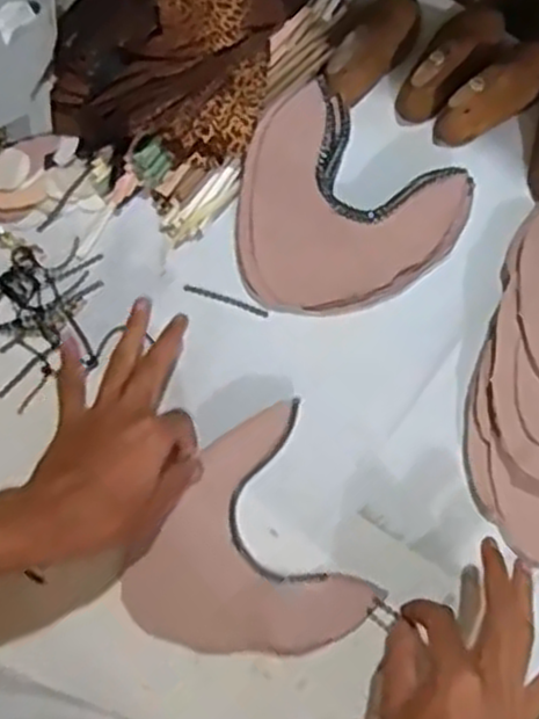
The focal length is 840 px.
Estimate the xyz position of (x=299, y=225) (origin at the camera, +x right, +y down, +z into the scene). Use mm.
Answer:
(24, -108, 667)

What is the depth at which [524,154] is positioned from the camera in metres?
0.698

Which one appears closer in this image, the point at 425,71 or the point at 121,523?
the point at 121,523

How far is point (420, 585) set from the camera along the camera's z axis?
61.2 cm

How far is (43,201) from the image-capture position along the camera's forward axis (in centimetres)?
69.8

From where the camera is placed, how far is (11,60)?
0.686 meters

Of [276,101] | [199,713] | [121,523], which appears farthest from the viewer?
[276,101]

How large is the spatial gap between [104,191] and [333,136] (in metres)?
0.197

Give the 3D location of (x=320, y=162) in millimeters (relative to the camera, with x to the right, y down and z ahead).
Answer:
(42, -161, 670)

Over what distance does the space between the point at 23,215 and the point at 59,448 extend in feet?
0.750

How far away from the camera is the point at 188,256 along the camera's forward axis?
2.258ft

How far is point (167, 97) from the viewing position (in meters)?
0.649

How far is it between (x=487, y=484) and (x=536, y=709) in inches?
5.81

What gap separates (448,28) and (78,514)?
1.695ft

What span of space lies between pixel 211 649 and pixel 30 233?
0.351m

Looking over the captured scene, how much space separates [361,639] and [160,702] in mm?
140

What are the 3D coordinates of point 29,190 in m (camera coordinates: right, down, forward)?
(-0.197, -0.140, 0.696)

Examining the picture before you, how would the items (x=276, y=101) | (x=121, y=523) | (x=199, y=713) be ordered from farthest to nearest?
(x=276, y=101), (x=199, y=713), (x=121, y=523)

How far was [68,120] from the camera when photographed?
2.285ft

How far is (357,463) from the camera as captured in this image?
642 millimetres

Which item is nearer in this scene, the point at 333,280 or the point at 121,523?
the point at 121,523

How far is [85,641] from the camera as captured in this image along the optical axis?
2.013 ft

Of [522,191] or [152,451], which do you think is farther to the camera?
[522,191]
